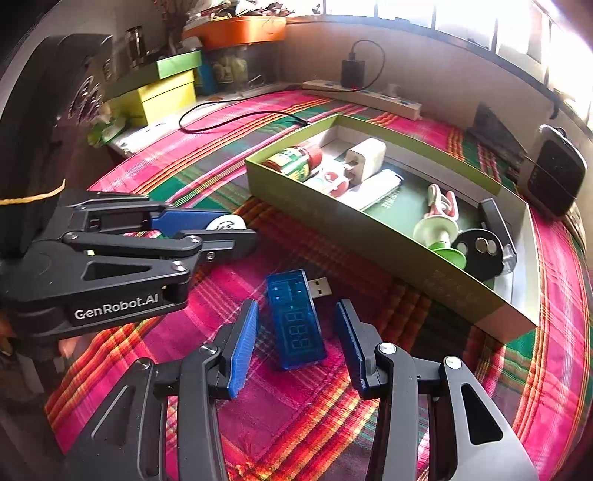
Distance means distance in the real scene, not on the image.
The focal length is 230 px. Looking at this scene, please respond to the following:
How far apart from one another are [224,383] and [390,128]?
1.178 feet

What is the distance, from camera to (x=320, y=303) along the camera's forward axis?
0.130 m

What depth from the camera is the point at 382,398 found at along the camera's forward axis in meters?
0.061

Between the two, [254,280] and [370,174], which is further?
[370,174]

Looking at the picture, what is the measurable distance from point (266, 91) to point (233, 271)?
508mm

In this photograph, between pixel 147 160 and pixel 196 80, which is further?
pixel 196 80

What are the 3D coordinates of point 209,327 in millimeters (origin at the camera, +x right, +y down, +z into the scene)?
(-50, 46, 120)

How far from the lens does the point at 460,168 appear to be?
0.175m

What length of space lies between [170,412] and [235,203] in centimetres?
16.2

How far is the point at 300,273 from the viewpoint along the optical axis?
0.126m

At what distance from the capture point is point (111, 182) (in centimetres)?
23.2

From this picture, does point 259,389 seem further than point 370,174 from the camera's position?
No

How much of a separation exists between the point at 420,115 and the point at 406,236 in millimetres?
426

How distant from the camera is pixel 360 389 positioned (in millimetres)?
66

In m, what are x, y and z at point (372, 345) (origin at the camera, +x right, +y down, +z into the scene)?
(0.030, 0.037, 0.079)

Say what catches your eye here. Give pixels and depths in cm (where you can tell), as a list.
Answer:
- blue USB meter (295, 318): 11.1 cm
- box (374, 237): 12.8 cm
- bottle (227, 223)

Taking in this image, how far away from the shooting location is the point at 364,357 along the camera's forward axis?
0.072 metres

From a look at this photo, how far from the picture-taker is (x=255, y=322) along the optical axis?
4.21 inches
